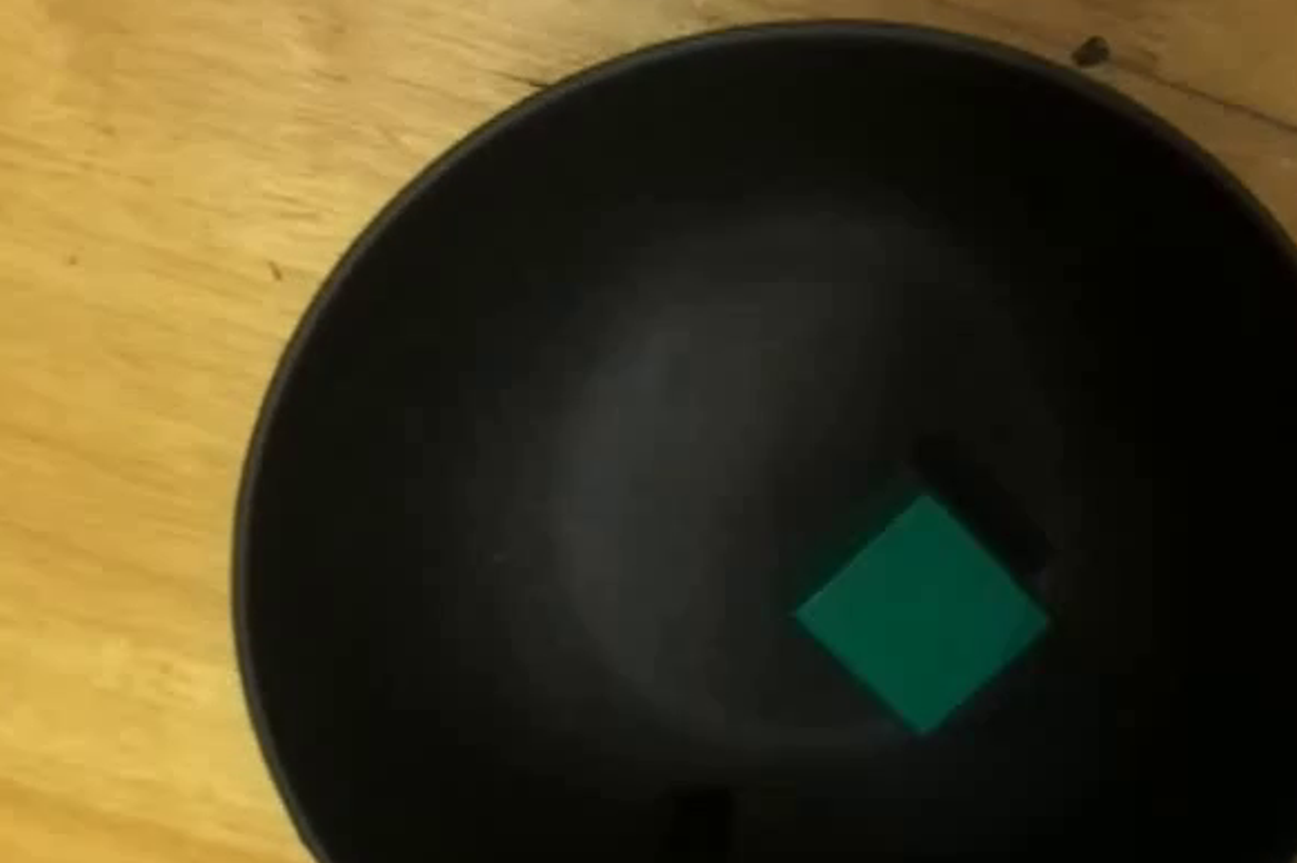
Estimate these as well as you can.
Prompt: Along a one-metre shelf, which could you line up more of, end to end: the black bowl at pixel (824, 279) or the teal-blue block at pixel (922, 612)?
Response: The teal-blue block

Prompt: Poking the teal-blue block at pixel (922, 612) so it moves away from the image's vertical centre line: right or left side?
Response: Left

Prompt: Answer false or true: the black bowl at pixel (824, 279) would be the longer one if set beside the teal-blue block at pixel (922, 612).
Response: True

